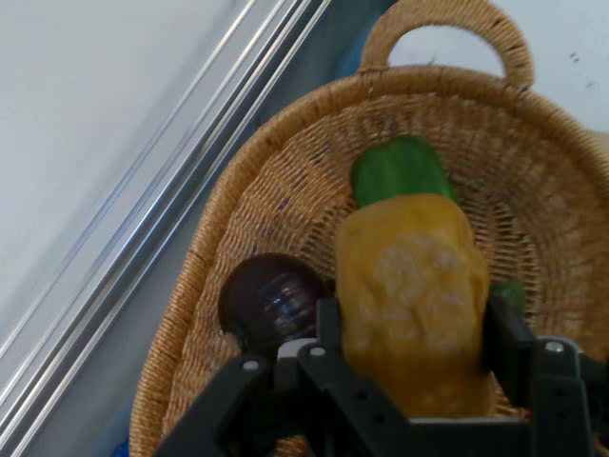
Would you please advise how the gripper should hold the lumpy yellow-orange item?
Gently, by its sides
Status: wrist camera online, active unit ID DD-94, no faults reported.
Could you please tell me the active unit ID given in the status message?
The active unit ID is DD-94.
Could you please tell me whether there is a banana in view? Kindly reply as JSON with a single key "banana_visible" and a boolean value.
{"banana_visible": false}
What's the range from the camera to the yellow-orange lumpy potato-like vegetable at <415, 306>? I need it in cm.
16.3
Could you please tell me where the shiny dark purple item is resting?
Inside the wicker basket
Along the viewing direction, how far away is pixel <226, 387>? I need it in cm.
12.2
Depth ordering question: pixel <256, 223> in front of pixel <52, 343> relative to the camera? (Y/N)
Y
